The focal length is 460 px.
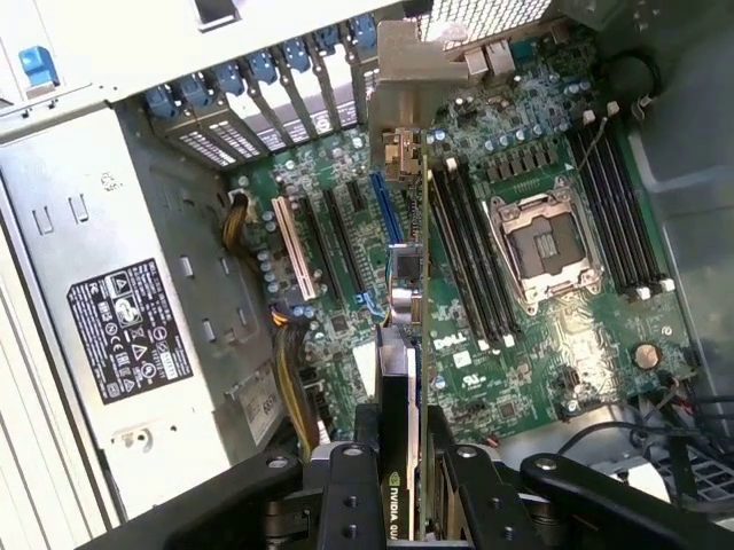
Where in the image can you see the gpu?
(407,288)

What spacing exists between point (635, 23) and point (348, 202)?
24.4 cm

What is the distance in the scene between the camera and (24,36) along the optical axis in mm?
389

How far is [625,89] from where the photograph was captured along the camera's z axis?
350 mm

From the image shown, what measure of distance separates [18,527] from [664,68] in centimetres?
64.6

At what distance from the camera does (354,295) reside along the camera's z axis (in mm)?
375

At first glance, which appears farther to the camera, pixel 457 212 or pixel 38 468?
pixel 38 468

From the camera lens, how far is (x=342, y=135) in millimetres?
372

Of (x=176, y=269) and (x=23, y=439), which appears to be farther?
(x=23, y=439)

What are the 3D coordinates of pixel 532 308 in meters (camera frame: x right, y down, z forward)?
(0.136, 0.024, 0.374)

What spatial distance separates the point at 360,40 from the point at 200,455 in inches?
9.54

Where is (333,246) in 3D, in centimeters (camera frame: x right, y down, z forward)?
(-2.8, -2.7, 37.4)

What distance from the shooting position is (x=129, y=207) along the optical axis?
0.231 m

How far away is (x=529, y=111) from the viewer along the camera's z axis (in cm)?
36.8

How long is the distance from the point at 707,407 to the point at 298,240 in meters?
0.365

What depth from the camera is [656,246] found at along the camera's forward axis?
1.207 ft

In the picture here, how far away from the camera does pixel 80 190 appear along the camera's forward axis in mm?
231
